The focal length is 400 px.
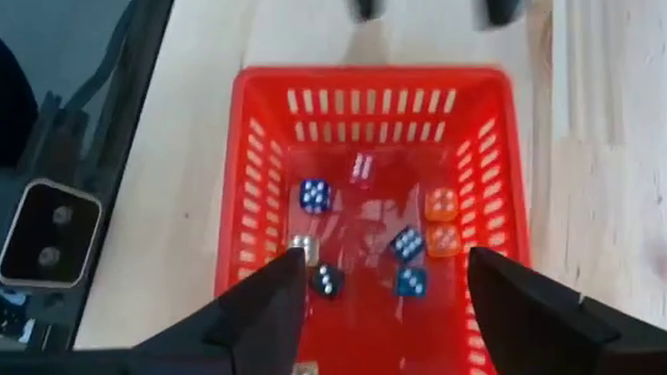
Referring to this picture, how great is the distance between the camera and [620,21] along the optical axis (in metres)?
0.23

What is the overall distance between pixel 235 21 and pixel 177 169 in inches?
3.78

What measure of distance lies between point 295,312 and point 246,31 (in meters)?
0.20

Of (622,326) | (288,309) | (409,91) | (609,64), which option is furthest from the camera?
(609,64)

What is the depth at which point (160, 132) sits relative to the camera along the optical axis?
227 mm

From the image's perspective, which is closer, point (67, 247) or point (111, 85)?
point (67, 247)

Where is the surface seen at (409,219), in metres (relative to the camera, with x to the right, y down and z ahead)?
(0.039, 0.016, 0.202)

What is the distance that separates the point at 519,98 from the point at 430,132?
0.209 feet

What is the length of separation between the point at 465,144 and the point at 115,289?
190 mm

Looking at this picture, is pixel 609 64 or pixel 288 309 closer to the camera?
pixel 288 309

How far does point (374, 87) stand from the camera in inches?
6.77

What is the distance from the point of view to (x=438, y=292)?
0.19 m

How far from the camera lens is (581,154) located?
0.684ft

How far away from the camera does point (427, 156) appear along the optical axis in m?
0.21

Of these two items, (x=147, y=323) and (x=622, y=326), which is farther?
(x=147, y=323)

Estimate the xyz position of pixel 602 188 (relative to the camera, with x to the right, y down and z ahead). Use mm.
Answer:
(143, 1, 203)

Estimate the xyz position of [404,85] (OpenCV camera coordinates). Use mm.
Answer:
(30, -44, 169)

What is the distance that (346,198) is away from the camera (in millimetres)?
206

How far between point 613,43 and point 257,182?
220 millimetres

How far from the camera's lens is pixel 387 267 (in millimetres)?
196

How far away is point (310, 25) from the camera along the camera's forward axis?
0.24 meters

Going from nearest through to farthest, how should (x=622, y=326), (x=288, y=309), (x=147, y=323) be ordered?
1. (x=622, y=326)
2. (x=288, y=309)
3. (x=147, y=323)

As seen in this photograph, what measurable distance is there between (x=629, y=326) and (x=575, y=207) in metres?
0.16
